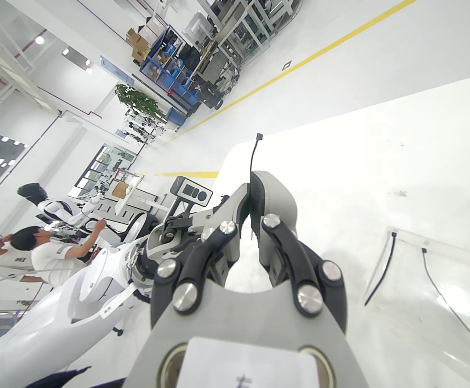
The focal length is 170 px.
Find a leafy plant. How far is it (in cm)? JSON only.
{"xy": [127, 94], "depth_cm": 447.2}
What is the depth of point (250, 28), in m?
2.92
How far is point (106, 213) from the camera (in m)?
2.61
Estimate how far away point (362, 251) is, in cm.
22.1
